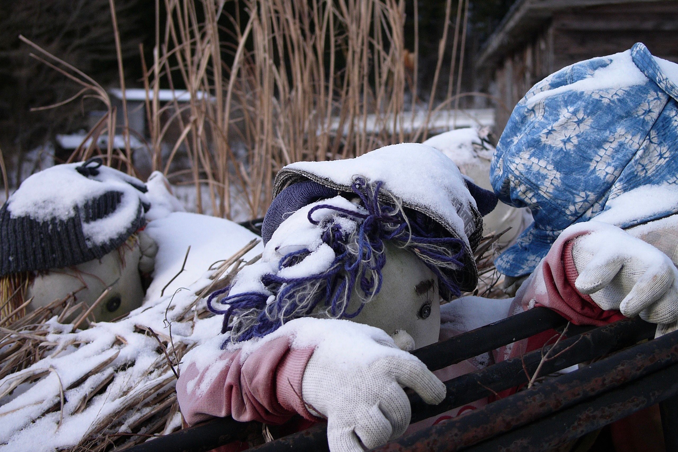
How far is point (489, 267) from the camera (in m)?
1.231
